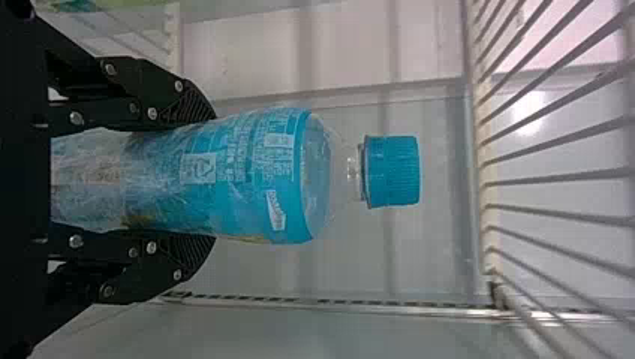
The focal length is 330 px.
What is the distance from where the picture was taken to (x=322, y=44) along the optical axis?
0.303 meters

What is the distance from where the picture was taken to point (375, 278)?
0.288 meters

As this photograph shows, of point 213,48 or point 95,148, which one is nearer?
point 95,148

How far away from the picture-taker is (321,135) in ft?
0.455

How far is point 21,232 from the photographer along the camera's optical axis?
8.2 centimetres

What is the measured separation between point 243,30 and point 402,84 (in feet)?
0.540

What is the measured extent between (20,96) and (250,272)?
25.2 centimetres

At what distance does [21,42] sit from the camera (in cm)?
8.1

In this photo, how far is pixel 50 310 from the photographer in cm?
9.3

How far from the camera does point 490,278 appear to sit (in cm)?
25.2

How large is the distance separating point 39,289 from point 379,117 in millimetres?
259

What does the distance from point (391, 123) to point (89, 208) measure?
0.759ft

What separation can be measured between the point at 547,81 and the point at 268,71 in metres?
0.245

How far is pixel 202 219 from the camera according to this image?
13.8cm

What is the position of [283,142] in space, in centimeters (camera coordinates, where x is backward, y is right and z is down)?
(-12.7, -1.5, -1.4)

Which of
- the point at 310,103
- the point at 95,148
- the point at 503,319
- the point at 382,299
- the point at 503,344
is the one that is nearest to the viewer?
the point at 95,148

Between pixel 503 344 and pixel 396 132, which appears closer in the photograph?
pixel 503 344

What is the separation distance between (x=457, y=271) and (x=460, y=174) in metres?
0.083

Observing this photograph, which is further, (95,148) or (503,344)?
(503,344)

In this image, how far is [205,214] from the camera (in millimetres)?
136

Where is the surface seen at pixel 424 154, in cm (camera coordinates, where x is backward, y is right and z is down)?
(-28.7, 9.0, -2.1)

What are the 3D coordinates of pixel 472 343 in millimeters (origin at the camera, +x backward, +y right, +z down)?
(-199, 92, 102)

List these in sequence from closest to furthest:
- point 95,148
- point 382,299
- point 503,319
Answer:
point 95,148, point 503,319, point 382,299
